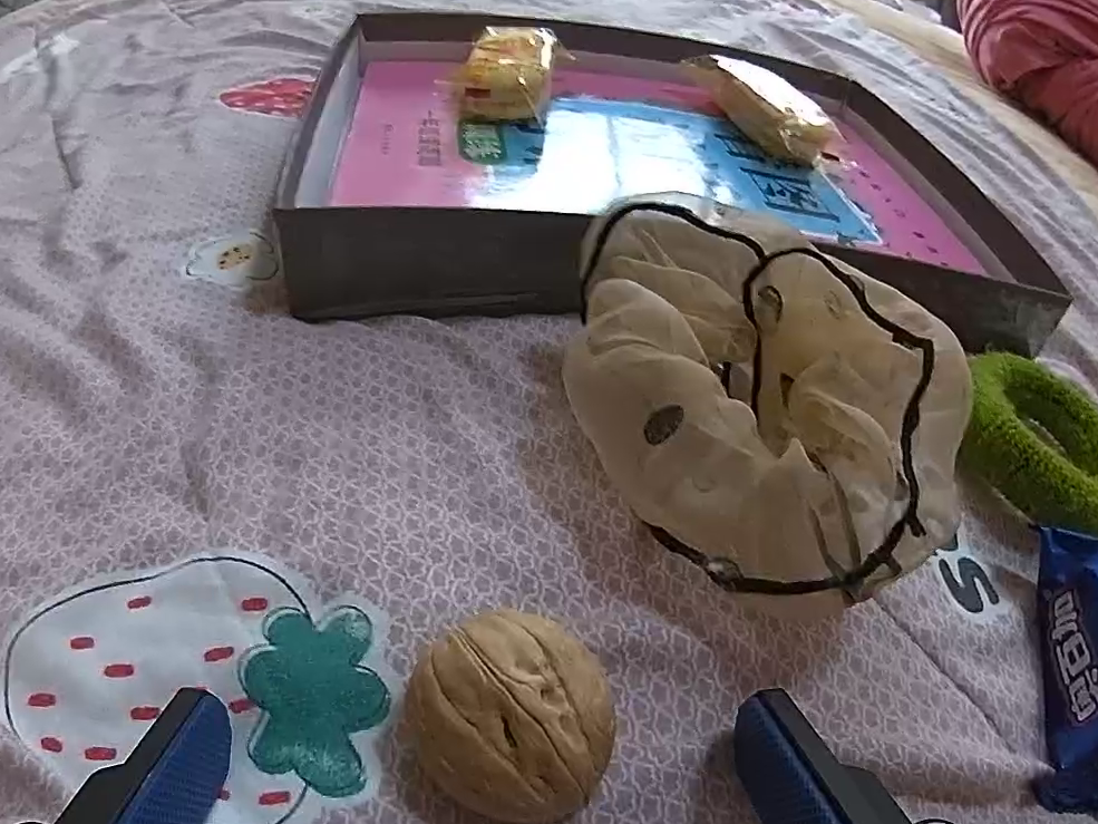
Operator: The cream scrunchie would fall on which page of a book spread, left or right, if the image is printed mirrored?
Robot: left
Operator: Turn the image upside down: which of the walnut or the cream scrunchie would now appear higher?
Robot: the walnut
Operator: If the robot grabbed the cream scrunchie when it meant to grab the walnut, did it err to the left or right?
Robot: right
